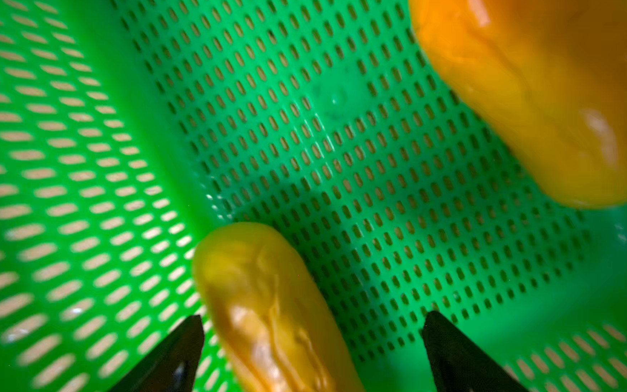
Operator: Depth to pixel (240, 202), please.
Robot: 143 millimetres.
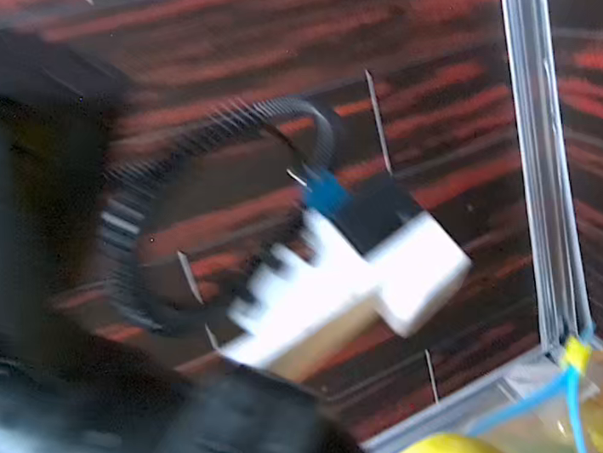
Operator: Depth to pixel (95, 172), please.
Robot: 155 millimetres.
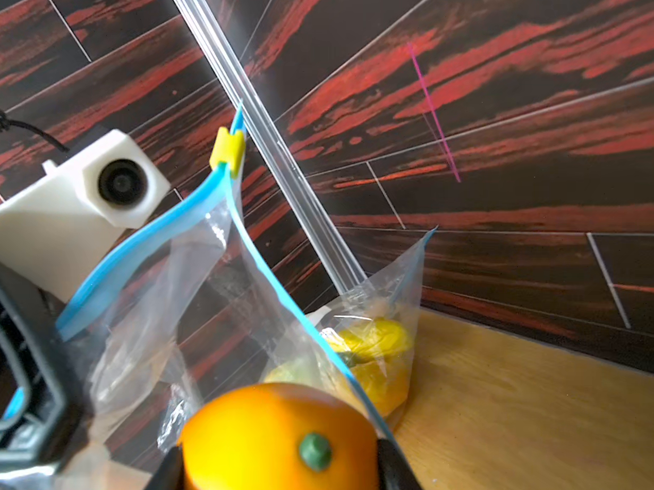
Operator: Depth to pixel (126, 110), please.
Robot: 571 millimetres.
